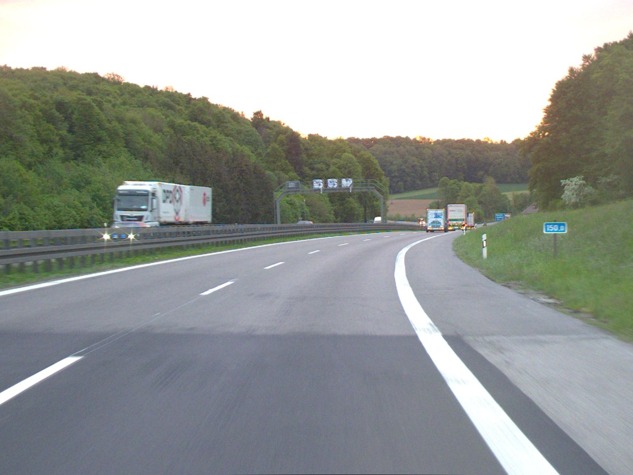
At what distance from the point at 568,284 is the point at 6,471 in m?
19.5

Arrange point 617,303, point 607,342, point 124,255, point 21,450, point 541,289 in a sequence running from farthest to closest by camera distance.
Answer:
1. point 124,255
2. point 541,289
3. point 617,303
4. point 607,342
5. point 21,450

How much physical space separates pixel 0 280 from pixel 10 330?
1114 cm

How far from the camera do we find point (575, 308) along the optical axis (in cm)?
2305

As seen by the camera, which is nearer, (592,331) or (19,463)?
(19,463)

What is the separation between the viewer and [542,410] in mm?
10965

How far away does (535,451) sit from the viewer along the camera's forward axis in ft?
29.6

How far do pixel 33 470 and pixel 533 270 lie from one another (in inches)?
1080

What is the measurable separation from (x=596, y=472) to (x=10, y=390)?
591 centimetres

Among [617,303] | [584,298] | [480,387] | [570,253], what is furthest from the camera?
[570,253]

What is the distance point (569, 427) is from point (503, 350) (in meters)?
5.84

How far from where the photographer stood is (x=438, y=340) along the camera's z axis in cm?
1726

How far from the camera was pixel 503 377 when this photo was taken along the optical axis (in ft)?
43.4

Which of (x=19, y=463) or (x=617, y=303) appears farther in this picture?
(x=617, y=303)

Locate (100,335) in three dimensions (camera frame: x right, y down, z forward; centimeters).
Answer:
(-282, 128, 1777)

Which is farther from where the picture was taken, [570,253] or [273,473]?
[570,253]

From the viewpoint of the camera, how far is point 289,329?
62.3ft

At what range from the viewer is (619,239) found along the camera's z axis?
108 feet

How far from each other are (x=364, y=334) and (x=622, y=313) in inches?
162

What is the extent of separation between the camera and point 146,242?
44.8m

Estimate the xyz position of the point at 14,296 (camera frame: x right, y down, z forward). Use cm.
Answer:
(-573, 110, 2577)

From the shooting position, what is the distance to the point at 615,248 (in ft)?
106

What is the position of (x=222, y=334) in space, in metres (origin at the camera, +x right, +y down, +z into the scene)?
(-1.26, 1.29, 18.19)
